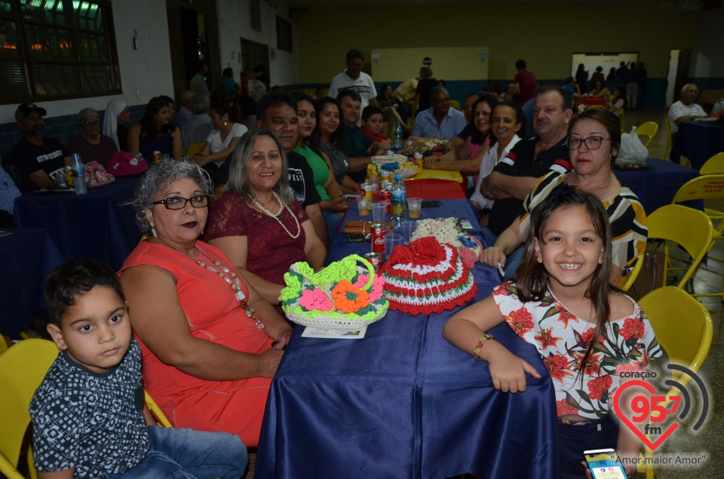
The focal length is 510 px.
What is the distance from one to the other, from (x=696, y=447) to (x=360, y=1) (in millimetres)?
16280

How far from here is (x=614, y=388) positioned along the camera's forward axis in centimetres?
154

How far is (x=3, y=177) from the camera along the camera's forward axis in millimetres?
3986

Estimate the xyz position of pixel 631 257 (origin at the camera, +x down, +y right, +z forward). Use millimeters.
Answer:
(78, 1160, 2189)

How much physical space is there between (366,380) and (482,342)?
0.35 m

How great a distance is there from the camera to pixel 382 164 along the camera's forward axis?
4.29 m

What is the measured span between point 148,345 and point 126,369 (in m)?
0.20

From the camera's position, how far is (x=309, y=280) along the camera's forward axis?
1.70 metres

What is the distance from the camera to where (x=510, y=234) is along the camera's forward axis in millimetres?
2494

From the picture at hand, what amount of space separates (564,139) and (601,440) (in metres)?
1.87

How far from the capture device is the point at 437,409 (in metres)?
1.38

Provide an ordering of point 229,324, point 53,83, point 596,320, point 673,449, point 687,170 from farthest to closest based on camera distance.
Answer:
point 53,83
point 687,170
point 673,449
point 229,324
point 596,320

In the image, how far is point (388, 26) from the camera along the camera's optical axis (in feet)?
59.0

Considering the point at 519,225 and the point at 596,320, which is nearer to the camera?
the point at 596,320

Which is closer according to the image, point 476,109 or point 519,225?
point 519,225

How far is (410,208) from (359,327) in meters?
1.42

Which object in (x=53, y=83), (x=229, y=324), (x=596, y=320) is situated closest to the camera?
(x=596, y=320)

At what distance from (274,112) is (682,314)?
2458mm

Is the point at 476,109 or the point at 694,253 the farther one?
the point at 476,109

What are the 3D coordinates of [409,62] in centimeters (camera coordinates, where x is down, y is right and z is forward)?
(-598, 162, 1725)

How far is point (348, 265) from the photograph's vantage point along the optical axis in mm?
1706

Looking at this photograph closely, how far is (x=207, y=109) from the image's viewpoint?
22.7 feet

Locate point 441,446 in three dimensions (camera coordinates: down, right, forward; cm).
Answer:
(58, 22, 142)
